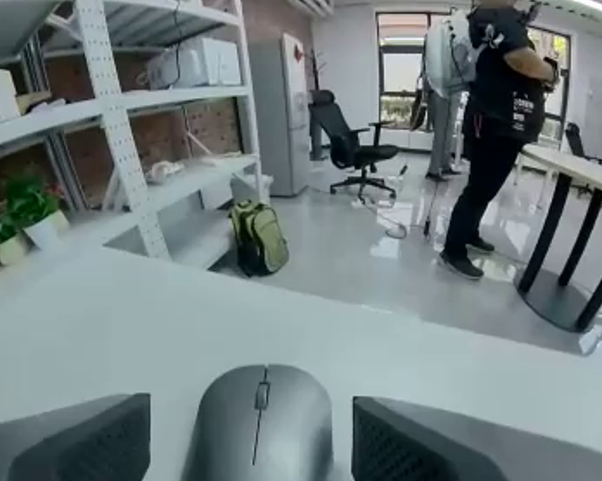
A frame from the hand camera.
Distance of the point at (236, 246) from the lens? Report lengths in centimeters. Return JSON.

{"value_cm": 156}

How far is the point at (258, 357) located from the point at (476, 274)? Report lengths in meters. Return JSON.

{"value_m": 1.66}

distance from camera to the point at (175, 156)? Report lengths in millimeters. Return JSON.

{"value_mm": 1755}

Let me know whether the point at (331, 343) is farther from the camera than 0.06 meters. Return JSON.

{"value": true}

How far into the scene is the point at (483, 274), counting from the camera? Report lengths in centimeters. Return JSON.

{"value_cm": 143}

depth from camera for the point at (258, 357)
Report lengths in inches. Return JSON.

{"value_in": 6}

